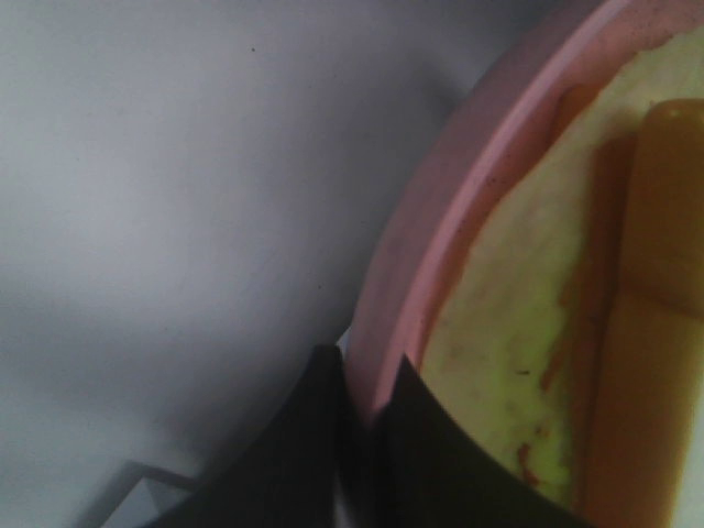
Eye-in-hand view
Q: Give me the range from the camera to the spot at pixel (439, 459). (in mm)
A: Approx. 75 mm.
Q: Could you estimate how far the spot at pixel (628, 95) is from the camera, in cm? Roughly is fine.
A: Approx. 12 cm.
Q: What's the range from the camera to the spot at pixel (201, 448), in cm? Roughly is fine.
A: Approx. 25 cm.
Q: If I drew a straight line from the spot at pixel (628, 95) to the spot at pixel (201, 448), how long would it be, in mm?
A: Approx. 218 mm.
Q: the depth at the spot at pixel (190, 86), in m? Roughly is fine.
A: Approx. 0.20 m.
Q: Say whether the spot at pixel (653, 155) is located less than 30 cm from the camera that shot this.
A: Yes.
